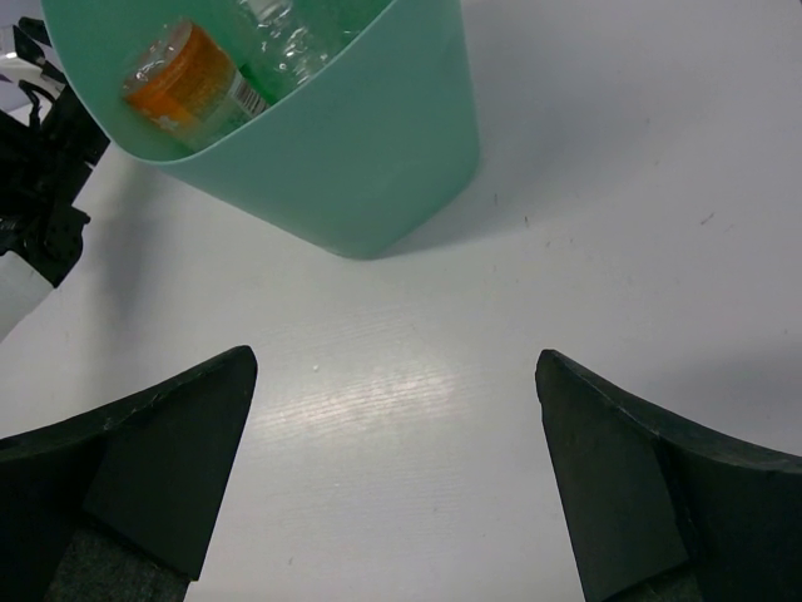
To grasp the bin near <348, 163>, the jaws have to slide left.
Distance from the claw tips to the bottle near <184, 84> is estimated at 24.3 centimeters.
Along the tool axis, the bin sits beyond the tool tip by 16.7 centimeters.
